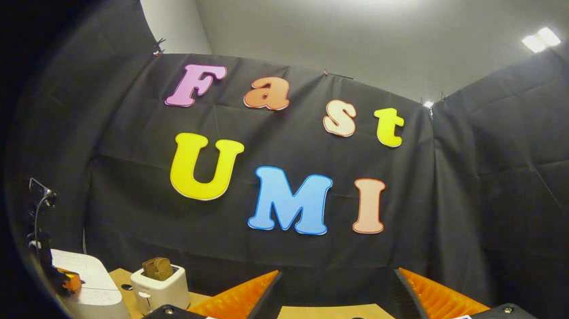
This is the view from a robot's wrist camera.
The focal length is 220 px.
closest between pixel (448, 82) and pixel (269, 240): Pixel (269, 240).
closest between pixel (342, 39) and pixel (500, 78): Pixel (500, 78).
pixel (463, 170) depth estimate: 794 mm.
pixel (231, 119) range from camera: 1017 mm.
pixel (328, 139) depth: 1031 mm.
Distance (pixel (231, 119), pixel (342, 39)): 1843 mm.
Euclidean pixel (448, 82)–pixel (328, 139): 2154 mm.
